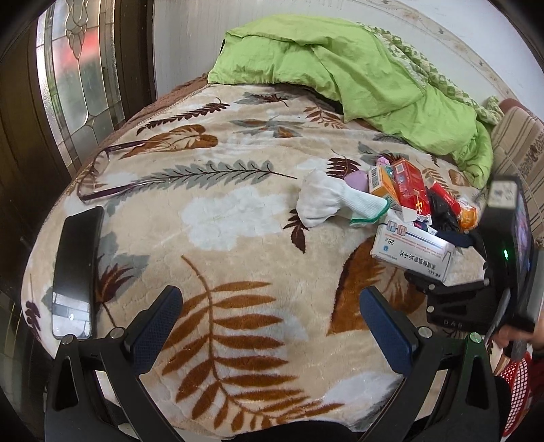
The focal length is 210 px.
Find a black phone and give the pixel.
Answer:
(76, 272)

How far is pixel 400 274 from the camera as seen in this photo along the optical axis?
0.693ft

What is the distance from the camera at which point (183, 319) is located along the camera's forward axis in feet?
0.501

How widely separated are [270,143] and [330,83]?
293 mm

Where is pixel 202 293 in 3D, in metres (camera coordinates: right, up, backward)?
(-0.060, -0.058, -0.168)

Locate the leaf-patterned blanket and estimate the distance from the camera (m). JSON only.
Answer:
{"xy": [221, 221], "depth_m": 0.222}

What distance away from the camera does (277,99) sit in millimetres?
494

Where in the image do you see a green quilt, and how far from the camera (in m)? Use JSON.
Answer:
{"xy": [357, 68], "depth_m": 0.404}

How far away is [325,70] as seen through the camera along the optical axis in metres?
0.424

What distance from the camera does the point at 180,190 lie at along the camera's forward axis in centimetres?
24.5

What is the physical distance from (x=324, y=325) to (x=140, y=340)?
0.148 metres

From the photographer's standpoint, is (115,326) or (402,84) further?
(402,84)

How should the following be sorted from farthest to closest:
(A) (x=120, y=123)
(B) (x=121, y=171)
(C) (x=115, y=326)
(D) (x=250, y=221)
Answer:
1. (A) (x=120, y=123)
2. (B) (x=121, y=171)
3. (D) (x=250, y=221)
4. (C) (x=115, y=326)

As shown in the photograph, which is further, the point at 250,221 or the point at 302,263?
the point at 250,221

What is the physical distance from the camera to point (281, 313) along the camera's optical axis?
0.168 m

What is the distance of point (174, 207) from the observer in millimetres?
225

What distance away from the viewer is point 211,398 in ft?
0.390

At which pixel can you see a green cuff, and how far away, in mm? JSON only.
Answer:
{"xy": [374, 220], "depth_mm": 203}

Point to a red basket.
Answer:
(516, 380)

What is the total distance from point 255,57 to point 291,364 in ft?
2.302

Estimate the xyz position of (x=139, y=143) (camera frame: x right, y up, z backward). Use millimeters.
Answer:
(-242, 154, -308)

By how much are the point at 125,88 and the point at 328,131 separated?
82.8cm

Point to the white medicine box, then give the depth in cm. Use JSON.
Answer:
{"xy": [411, 251], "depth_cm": 20.3}
